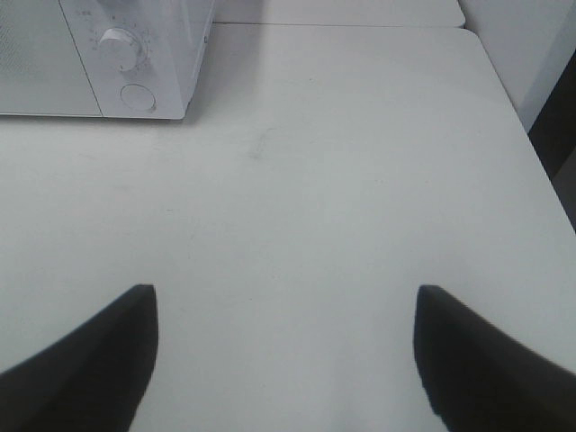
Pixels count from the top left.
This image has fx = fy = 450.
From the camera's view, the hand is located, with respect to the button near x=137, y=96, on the right.
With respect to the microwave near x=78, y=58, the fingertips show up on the right side of the frame.
